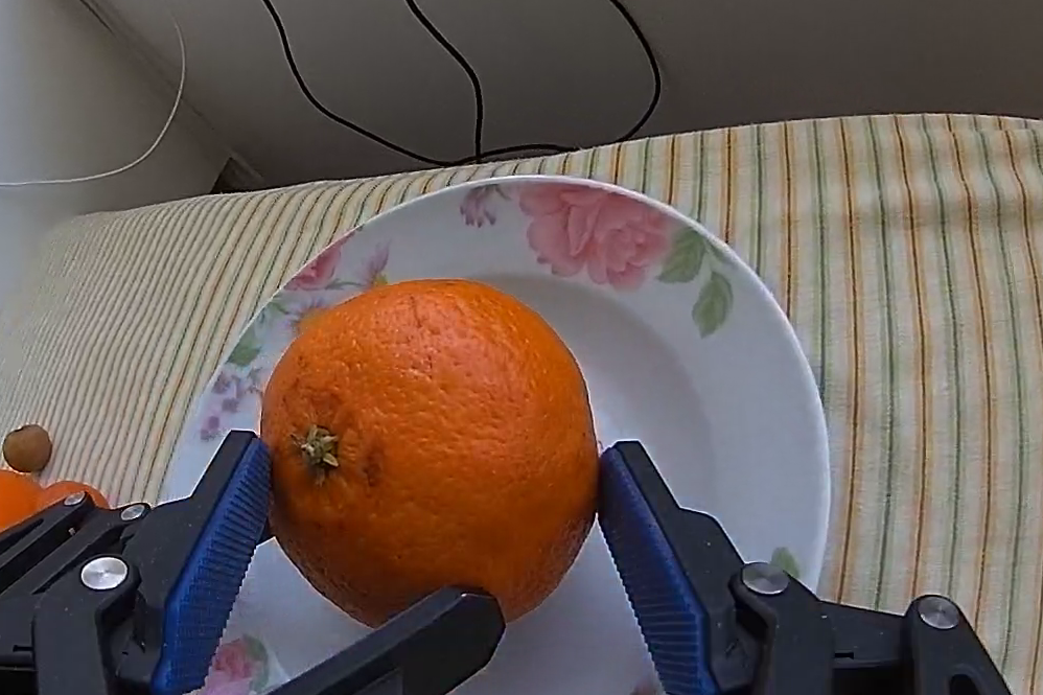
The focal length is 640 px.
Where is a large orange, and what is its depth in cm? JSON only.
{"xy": [429, 445], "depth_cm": 9.9}
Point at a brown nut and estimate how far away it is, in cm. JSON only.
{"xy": [27, 445], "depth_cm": 27.6}
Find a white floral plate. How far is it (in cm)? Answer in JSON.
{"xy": [747, 377], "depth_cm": 12.3}
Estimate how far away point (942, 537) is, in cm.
10.1
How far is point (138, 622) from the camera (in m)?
0.067
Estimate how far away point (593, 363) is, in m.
0.161
